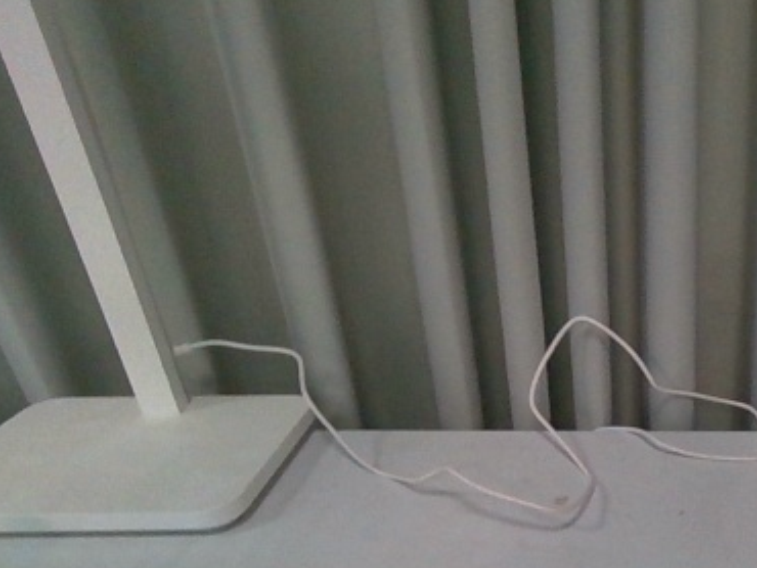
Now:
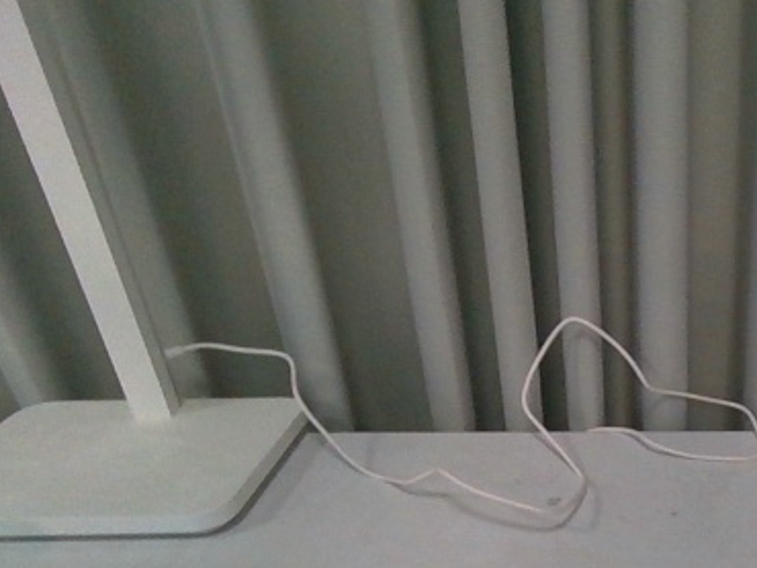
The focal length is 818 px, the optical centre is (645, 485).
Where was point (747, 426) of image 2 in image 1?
[755, 425]
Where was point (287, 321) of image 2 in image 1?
[295, 319]
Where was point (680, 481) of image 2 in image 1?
[687, 481]
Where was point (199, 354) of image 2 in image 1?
[207, 351]
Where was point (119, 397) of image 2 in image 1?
[128, 394]
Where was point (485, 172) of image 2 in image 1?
[494, 171]
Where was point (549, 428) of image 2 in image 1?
[556, 426]
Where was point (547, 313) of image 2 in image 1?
[555, 312]
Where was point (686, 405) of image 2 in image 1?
[693, 405]
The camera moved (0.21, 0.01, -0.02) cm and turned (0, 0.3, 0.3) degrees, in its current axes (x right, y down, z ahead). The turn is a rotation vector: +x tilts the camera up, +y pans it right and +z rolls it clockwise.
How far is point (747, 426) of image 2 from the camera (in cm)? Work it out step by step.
In image 1: (755, 425)
Lens distortion: small
Corrected for the turn = (755, 425) rotated by (0, -0.3, -0.3) degrees = (750, 424)
Parallax in x = 750 - 747 = 3 px, too small to triangulate
Estimated depth ≈ 60.1 cm
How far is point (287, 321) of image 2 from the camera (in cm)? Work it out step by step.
In image 1: (295, 319)
Lens distortion: small
Corrected for the turn = (295, 319) rotated by (0, -0.3, -0.3) degrees = (289, 320)
Parallax in x = 289 - 287 = 2 px, too small to triangulate
Estimated depth ≈ 57.2 cm
